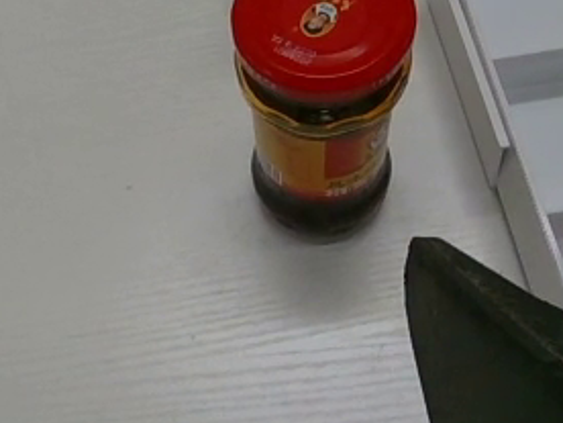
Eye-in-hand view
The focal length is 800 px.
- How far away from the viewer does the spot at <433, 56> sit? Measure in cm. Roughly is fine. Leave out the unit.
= 43
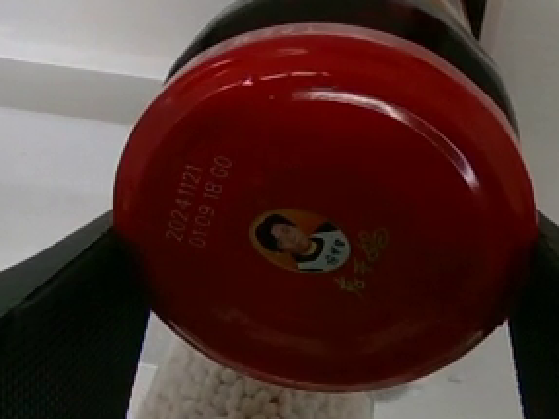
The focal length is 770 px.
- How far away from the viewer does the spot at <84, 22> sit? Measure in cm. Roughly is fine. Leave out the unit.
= 26
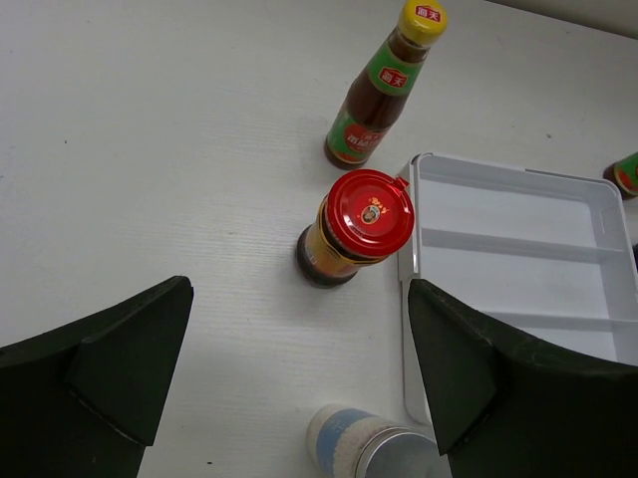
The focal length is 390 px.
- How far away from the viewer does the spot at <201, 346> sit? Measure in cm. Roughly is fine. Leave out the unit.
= 35
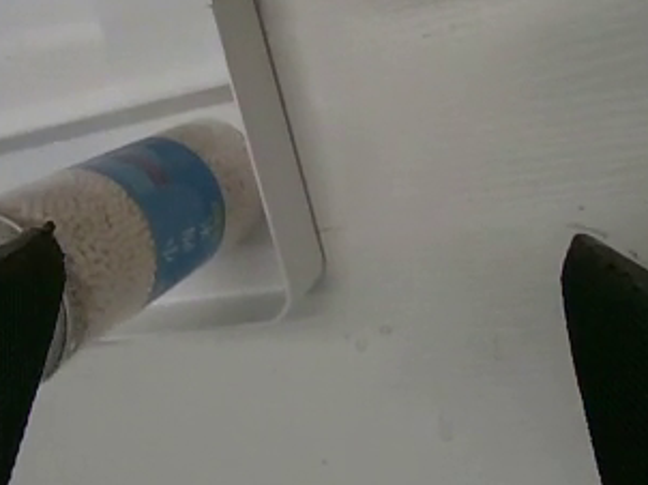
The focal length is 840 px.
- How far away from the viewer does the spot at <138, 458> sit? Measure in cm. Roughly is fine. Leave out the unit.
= 47
